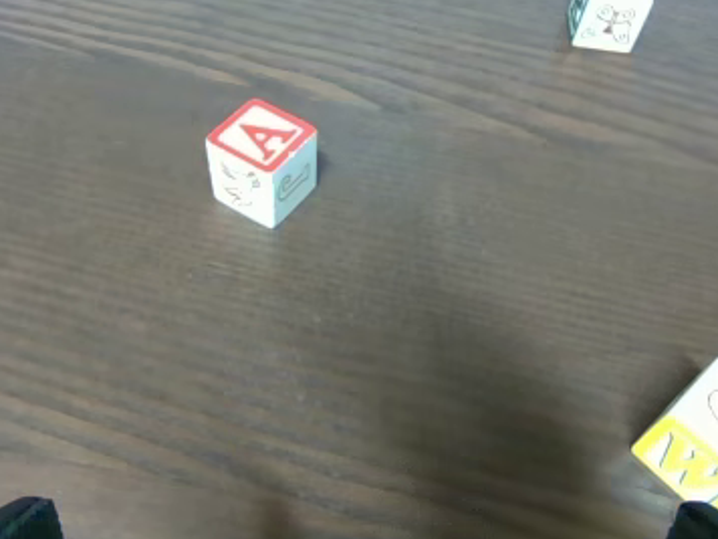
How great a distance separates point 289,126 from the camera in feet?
0.79

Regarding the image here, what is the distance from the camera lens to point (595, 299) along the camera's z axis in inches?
9.57

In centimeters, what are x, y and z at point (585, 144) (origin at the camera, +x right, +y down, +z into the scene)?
(10.1, -5.5, 29.4)

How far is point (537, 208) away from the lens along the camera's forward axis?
0.27 m

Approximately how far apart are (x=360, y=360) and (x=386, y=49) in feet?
0.56

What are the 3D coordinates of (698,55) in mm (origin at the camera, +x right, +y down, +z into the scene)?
(175, -110, 342)

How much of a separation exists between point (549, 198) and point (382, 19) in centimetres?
13.5

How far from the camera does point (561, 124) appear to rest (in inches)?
11.86

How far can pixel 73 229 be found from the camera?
24.5cm

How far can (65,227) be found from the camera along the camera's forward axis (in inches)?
9.64

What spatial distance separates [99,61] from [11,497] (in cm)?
20.0

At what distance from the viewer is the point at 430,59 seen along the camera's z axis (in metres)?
0.32

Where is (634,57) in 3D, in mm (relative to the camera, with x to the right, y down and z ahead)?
(140, -107, 337)

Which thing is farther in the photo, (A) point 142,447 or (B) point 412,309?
(B) point 412,309

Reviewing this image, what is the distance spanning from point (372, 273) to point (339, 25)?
15.3 centimetres

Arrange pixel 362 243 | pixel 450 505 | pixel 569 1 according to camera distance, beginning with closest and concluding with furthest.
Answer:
pixel 450 505
pixel 362 243
pixel 569 1

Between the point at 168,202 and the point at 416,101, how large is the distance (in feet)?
0.40

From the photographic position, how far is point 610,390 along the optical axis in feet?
0.72

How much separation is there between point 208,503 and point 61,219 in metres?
0.12

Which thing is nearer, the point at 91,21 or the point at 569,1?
the point at 91,21

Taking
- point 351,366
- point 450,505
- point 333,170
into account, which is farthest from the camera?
point 333,170

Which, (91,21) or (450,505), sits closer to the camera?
(450,505)

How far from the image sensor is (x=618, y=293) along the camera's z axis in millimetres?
246
